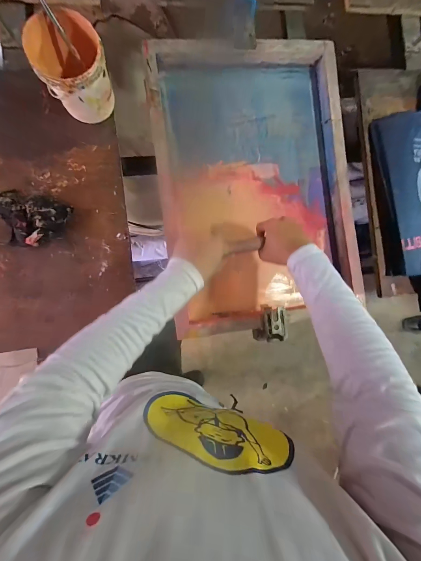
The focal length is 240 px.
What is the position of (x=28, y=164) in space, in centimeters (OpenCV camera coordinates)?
(-44.4, -28.4, 58.1)

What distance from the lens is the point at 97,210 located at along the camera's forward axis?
532 mm

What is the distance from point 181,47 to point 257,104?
0.21 metres

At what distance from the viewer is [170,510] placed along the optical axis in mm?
184

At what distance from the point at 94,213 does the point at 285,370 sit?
1.50m

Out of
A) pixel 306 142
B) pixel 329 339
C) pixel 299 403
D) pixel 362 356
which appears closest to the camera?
pixel 362 356

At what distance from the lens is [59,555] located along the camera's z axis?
148 mm

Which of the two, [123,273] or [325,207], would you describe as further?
[325,207]

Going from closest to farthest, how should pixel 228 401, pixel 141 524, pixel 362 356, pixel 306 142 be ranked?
pixel 141 524 < pixel 362 356 < pixel 306 142 < pixel 228 401

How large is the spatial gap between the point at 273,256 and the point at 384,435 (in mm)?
301

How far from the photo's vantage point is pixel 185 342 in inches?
53.99

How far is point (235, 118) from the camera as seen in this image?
1.877 ft

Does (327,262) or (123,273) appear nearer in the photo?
(327,262)

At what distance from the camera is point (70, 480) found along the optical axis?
0.657 feet

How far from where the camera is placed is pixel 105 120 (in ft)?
1.77

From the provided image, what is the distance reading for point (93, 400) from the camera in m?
0.32

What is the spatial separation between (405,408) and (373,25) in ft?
3.11

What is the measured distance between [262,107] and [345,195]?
299 millimetres

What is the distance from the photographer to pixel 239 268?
56.7cm

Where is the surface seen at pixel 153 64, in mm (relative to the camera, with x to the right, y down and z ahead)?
(-127, -484, 534)

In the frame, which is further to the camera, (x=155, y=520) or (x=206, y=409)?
(x=206, y=409)

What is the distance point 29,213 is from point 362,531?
687 millimetres

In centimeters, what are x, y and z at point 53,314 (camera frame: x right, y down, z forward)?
(-33.3, 7.3, 50.5)
